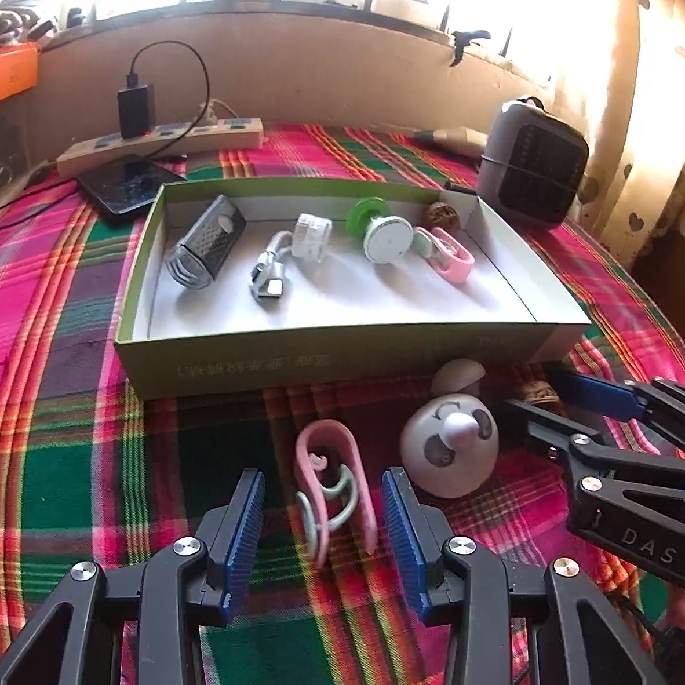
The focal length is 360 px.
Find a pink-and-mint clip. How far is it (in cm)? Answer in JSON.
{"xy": [437, 245], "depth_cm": 21.4}
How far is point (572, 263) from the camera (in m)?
0.294
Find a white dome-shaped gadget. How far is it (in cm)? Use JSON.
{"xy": [450, 444], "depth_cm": 12.7}
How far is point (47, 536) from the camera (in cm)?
9.9
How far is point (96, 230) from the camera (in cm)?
21.3
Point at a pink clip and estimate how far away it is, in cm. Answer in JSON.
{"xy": [321, 436], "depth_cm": 13.5}
